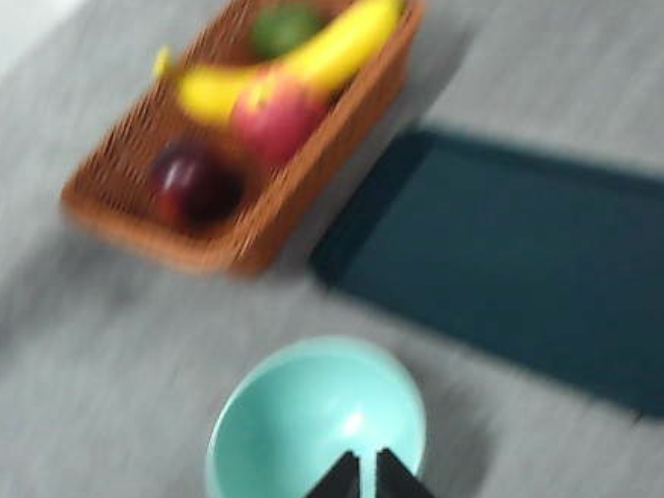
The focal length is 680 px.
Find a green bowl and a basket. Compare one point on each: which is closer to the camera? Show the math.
Green bowl: at (327, 397), depth ≈ 40.9 cm
Basket: at (105, 197), depth ≈ 54.5 cm
Comparison: 40.9 < 54.5
Closer: green bowl
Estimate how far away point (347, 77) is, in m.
0.530
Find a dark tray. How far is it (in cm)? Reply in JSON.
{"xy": [602, 279], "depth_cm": 41.4}
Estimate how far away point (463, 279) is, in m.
0.445
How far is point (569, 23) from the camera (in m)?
0.543
